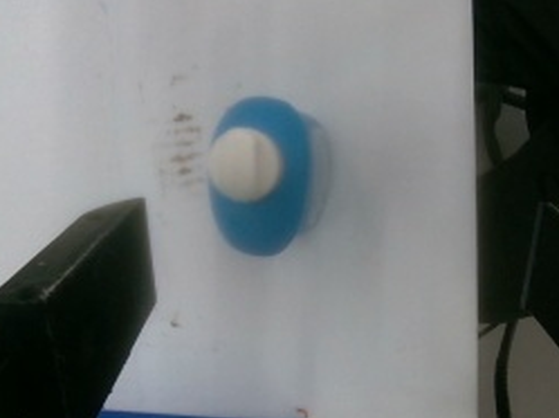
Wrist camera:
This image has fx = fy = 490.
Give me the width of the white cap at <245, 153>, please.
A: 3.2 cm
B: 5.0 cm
A: 3.2 cm
